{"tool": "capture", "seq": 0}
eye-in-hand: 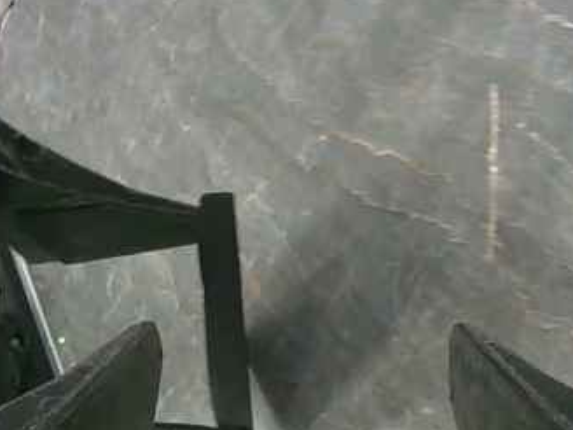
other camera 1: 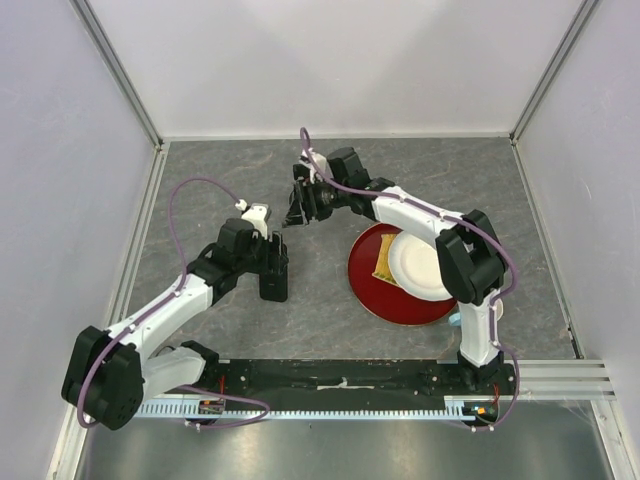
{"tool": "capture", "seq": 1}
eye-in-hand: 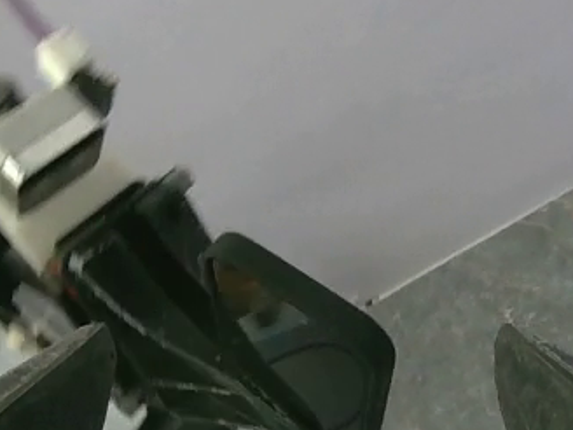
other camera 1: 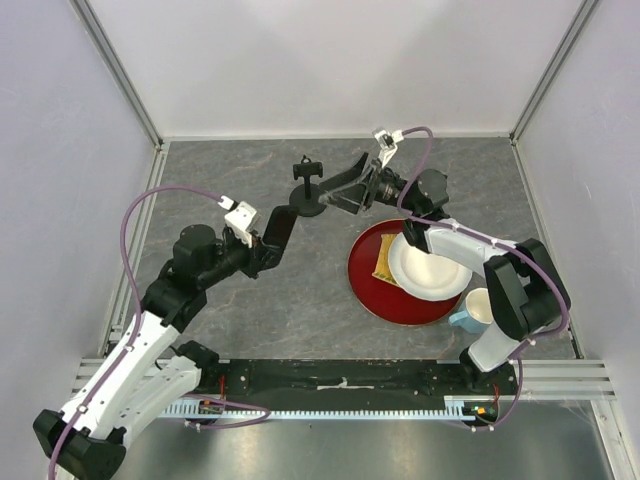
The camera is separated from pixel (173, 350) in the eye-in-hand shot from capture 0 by 39 cm.
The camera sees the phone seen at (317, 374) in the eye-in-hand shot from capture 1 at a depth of 29 cm.
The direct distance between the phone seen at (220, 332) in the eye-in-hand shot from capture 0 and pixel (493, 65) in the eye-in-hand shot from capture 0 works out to 15 cm.
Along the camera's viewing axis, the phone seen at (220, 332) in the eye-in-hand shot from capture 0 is 21 cm out.
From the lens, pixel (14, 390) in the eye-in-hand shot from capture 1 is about 10 cm away.
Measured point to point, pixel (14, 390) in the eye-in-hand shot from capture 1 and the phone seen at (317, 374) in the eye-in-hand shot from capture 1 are 19 cm apart.
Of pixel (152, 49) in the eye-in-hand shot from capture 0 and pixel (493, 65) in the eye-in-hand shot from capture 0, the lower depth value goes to pixel (493, 65) in the eye-in-hand shot from capture 0.
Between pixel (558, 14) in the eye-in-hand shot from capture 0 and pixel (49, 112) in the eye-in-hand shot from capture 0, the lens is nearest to pixel (558, 14) in the eye-in-hand shot from capture 0.
